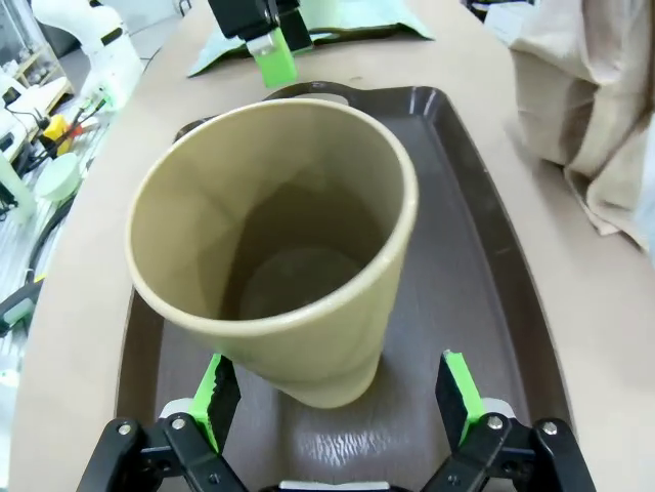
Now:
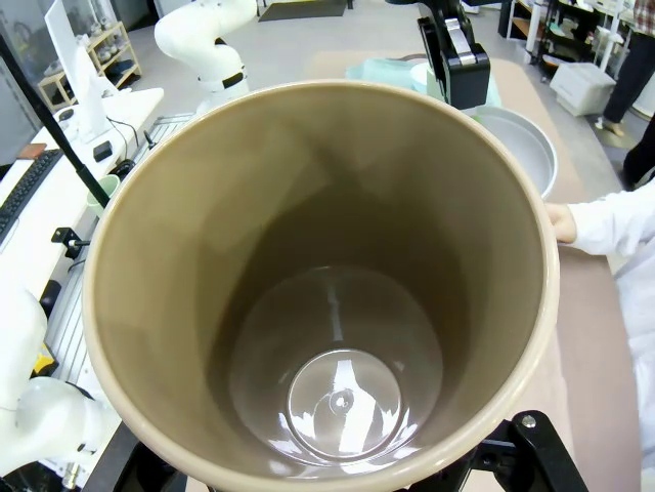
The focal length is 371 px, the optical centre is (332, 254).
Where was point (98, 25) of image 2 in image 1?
[26, 49]
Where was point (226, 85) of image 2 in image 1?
[105, 42]
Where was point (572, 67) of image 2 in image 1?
[503, 6]
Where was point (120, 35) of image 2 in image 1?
[49, 57]
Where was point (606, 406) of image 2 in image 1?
[606, 271]
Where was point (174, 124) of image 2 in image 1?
[73, 104]
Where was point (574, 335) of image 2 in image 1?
[525, 179]
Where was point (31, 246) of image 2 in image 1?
out of view
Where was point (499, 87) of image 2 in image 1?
out of view
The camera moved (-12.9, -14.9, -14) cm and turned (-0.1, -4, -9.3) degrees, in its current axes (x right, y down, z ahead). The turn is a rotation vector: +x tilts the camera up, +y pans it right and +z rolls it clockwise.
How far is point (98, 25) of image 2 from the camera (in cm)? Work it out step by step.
In image 1: (26, 49)
Lens distortion: too large to triangulate
Estimated depth ≈ 231.0 cm
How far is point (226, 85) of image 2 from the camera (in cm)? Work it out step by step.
In image 1: (105, 42)
Lens distortion: too large to triangulate
Estimated depth ≈ 79.6 cm
